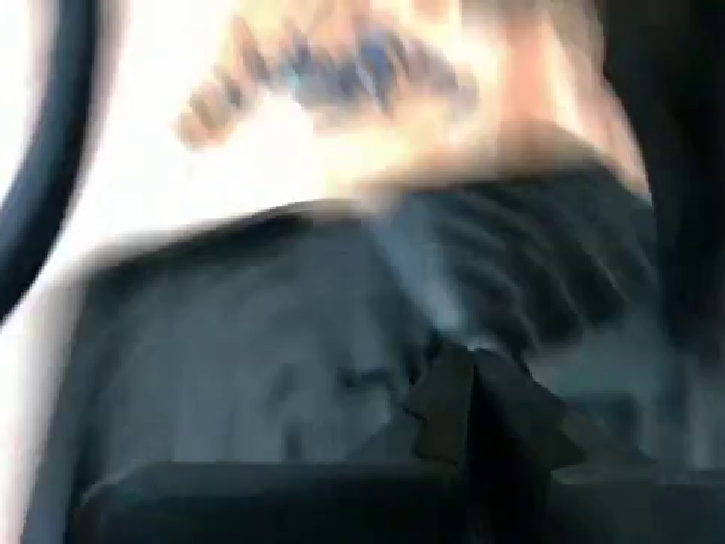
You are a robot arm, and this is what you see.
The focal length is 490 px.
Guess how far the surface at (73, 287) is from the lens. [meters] 0.16
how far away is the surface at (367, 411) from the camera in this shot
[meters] 0.14
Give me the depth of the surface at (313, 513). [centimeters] 4
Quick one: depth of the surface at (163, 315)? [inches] 6
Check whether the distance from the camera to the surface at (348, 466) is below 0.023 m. no
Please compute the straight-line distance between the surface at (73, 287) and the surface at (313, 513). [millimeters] 155
